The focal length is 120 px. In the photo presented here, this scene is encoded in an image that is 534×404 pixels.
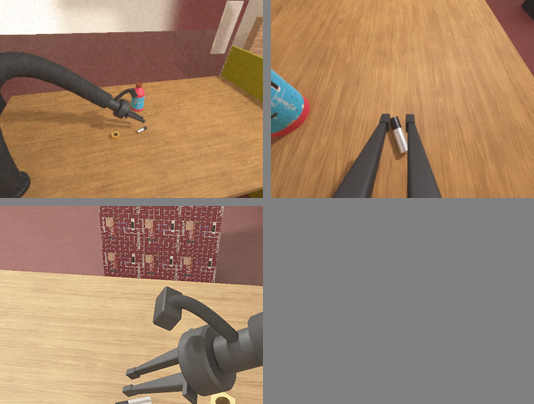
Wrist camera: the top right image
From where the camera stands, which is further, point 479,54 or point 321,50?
point 479,54

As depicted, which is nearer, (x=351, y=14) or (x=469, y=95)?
(x=469, y=95)

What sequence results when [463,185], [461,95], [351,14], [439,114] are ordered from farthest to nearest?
1. [351,14]
2. [461,95]
3. [439,114]
4. [463,185]

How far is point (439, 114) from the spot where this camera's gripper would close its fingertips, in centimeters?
10.1

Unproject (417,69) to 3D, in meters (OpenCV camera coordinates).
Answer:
(0.030, -0.060, 0.247)

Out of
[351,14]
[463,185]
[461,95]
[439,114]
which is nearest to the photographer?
[463,185]

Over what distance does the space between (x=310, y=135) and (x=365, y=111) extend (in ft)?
0.256

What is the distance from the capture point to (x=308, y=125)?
0.169 metres

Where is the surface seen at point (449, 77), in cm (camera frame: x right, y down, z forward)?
(9.7, -4.4, 25.0)

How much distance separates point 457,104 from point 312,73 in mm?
262

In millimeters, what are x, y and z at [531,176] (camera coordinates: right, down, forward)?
(194, 116, 181)

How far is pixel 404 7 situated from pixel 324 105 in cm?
34.8

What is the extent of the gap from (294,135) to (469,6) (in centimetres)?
58.8

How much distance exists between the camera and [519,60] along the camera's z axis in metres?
0.314

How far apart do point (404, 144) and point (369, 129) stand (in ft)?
0.183

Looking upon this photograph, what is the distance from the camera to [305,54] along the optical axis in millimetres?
224

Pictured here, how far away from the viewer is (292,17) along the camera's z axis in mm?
265

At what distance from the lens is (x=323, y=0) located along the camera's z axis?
1.019 feet

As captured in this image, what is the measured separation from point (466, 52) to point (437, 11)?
0.176 m

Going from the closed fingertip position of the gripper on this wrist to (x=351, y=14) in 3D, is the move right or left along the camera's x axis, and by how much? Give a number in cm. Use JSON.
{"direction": "left", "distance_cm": 12.3}

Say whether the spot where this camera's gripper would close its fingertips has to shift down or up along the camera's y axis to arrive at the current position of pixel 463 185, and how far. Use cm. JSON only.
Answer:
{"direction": "down", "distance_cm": 9.5}

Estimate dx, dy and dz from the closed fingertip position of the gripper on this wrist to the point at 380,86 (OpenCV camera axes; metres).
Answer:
(-0.035, -0.043, 0.083)

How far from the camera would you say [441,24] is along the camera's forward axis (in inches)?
13.30

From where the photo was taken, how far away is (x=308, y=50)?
0.751 feet

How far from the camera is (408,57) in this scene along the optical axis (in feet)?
0.851

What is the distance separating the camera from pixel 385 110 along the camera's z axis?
0.196 metres

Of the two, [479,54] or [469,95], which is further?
[479,54]
